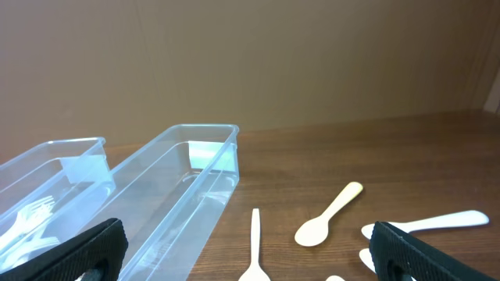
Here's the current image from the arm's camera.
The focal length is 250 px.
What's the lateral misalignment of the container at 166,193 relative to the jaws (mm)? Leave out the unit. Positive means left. 139
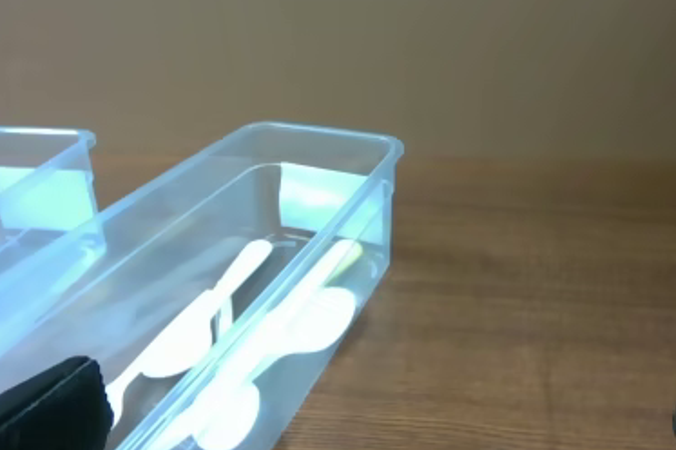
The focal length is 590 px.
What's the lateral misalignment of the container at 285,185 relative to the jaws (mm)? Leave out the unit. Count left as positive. 86
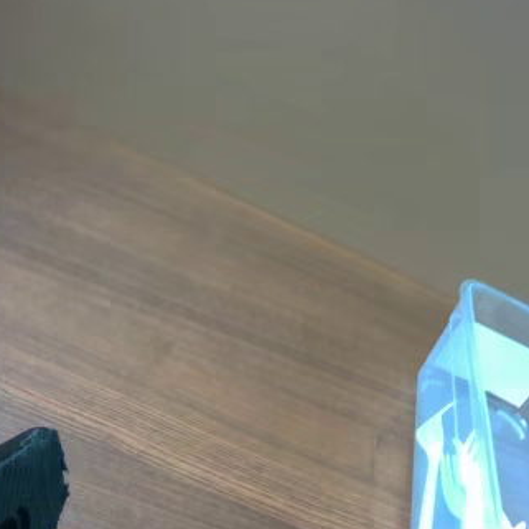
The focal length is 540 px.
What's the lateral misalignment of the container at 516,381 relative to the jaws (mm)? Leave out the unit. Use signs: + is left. -175
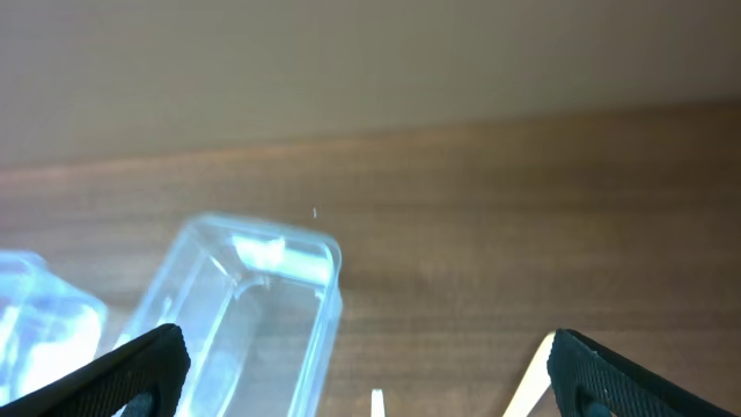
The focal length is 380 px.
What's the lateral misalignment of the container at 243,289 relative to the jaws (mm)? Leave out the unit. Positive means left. 122
